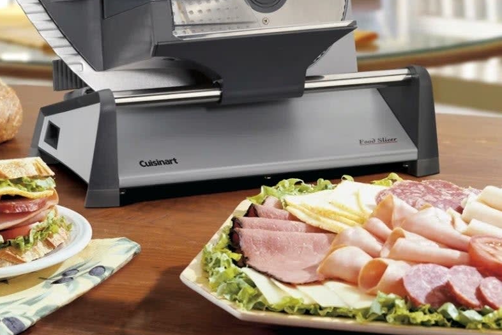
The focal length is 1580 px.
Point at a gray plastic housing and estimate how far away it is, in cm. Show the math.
Location: (238, 140)
Edges: (34, 153), (436, 128)
Size in the image = √((436 - 34)² + (153 - 128)²) = 403 px
True size ≈ 43.6 cm
Depth = focal length × true size / size in the image = 1580 × 43.6 / 403 = 170.9 cm
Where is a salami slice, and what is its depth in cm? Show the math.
Location: (427, 194)
Edges: (379, 192), (467, 195)
Size in the image = √((467 - 379)² + (195 - 192)²) = 88 px
True size ≈ 8.2 cm
Depth = focal length × true size / size in the image = 1580 × 8.2 / 88 = 147.2 cm
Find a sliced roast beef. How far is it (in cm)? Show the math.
Location: (283, 253)
Edges: (233, 243), (322, 258)
Size in the image = √((322 - 233)² + (258 - 243)²) = 90 px
True size ≈ 7.9 cm
Depth = focal length × true size / size in the image = 1580 × 7.9 / 90 = 138.7 cm
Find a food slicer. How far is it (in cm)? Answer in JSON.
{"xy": [206, 52], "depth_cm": 165.3}
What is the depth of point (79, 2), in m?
1.708
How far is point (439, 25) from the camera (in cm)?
237.6
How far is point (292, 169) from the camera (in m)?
1.698
